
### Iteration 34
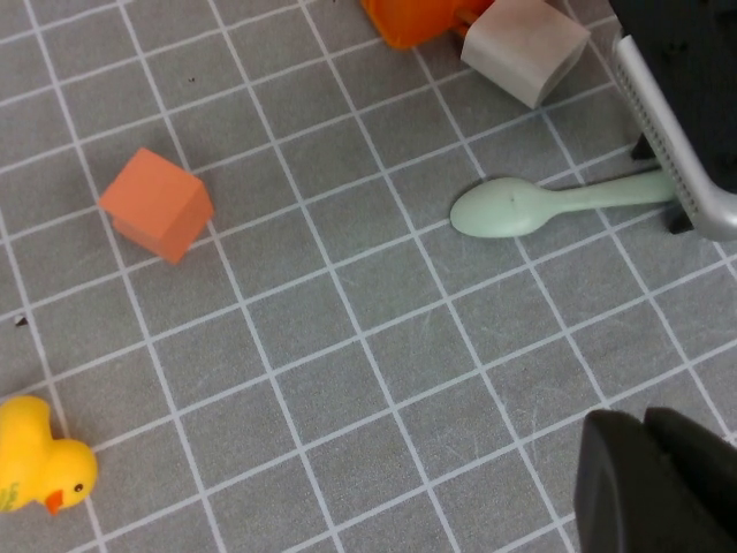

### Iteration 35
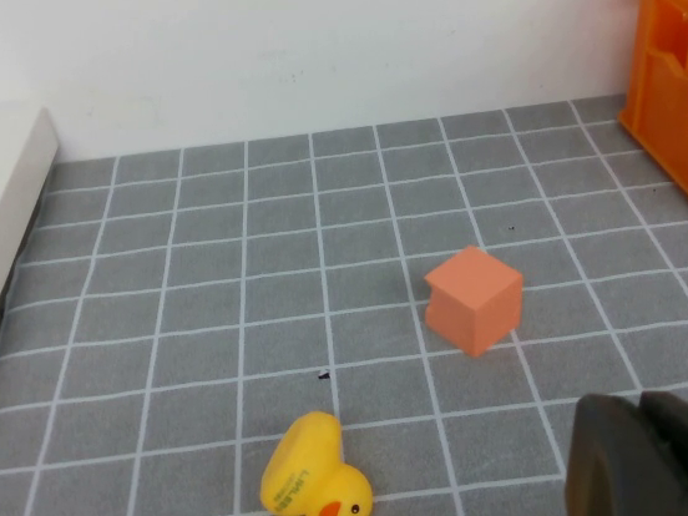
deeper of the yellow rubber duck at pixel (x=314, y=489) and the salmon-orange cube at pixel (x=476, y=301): the salmon-orange cube
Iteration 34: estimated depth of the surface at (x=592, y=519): 10.4 centimetres
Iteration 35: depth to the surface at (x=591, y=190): 50.6 centimetres
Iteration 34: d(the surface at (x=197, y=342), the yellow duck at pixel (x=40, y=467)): 9.6 centimetres
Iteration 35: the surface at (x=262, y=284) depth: 45.7 centimetres
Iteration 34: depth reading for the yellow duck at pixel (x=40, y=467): 29.7 centimetres
